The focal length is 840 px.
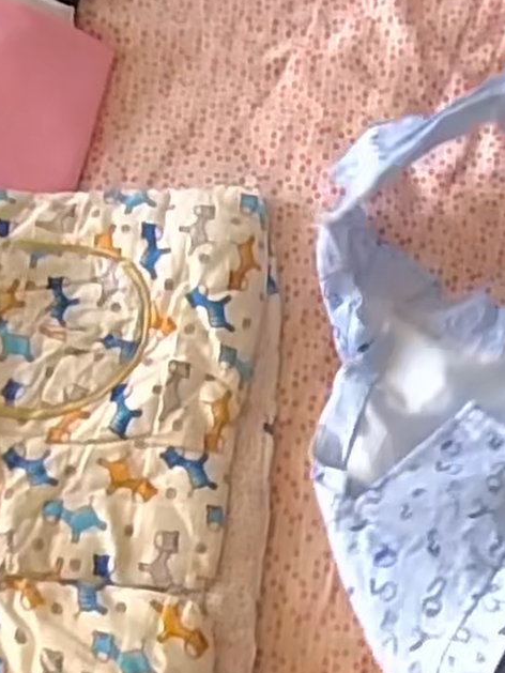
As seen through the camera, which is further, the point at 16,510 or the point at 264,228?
the point at 264,228

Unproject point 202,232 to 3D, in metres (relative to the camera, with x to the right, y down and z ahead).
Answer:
(-0.024, -0.050, 0.409)

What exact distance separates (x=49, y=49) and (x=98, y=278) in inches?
5.41

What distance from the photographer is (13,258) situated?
0.40 meters

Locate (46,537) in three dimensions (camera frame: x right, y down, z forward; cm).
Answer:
(-8.9, 8.7, 37.2)

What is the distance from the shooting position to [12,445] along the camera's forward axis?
1.264 ft

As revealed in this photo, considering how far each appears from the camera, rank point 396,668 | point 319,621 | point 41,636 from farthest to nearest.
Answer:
point 319,621
point 41,636
point 396,668

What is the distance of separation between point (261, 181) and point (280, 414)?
0.420 ft

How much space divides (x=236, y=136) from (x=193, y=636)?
0.26 metres

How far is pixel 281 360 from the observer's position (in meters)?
0.42

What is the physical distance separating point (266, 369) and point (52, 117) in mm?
180

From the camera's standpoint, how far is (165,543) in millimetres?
375

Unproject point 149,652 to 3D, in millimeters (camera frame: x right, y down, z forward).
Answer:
(-42, 129, 350)

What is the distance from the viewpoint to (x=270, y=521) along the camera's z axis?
402 millimetres

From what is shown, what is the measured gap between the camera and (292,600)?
15.47 inches

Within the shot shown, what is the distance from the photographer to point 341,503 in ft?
1.14

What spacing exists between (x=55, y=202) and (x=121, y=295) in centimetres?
6.1

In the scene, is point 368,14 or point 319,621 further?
point 368,14

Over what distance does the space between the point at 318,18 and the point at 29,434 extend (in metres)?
0.28

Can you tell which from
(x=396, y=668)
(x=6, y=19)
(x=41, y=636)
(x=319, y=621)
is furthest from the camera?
(x=6, y=19)

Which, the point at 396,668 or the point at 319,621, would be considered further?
the point at 319,621

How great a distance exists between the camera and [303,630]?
15.32 inches

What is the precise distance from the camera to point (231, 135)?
1.522 ft
